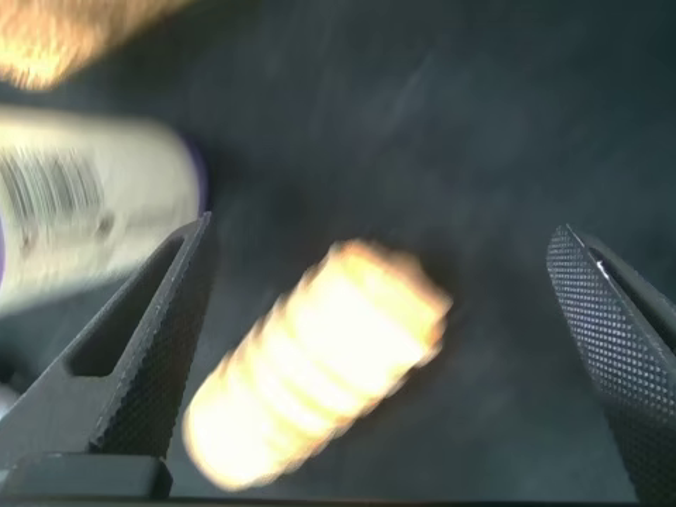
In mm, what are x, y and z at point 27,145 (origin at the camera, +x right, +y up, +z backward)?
(-98, 34, -146)

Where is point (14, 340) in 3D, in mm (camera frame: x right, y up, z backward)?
(-208, -56, -296)

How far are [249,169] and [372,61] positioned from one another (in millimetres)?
74

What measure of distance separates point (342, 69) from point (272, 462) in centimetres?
18.2

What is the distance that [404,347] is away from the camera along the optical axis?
18.2 cm

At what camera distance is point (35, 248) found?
142mm

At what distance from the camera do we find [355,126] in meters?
0.20

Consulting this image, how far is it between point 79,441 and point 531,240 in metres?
0.17

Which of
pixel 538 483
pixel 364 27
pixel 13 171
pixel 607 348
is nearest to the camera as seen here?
pixel 607 348

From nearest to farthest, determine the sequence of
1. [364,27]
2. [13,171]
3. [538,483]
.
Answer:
1. [13,171]
2. [364,27]
3. [538,483]

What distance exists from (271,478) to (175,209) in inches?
6.39

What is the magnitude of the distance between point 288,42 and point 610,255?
0.15 metres

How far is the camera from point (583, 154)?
173 millimetres

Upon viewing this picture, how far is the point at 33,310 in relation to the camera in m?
0.28

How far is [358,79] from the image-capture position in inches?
7.56

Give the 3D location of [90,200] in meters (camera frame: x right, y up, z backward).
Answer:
(-0.086, 0.018, -0.161)

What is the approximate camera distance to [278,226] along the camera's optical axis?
8.67 inches

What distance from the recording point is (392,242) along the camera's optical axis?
20.5cm

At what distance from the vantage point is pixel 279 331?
0.20 metres

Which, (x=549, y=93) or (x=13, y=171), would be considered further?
(x=549, y=93)

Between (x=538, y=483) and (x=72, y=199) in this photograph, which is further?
(x=538, y=483)

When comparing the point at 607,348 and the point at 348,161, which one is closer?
the point at 607,348

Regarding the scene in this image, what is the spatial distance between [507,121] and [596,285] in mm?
96
